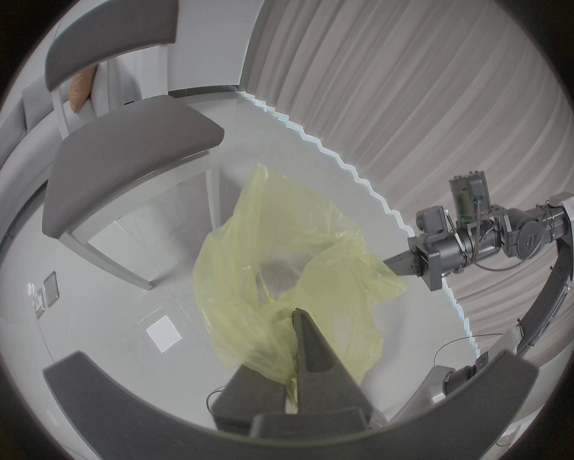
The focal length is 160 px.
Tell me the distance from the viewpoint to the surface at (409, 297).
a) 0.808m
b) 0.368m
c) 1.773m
a
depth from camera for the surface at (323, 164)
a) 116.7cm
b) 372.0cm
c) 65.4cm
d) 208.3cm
a
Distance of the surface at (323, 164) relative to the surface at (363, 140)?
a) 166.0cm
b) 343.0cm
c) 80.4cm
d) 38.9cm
d
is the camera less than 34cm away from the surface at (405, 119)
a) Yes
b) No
b
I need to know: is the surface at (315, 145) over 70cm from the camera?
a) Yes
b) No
a
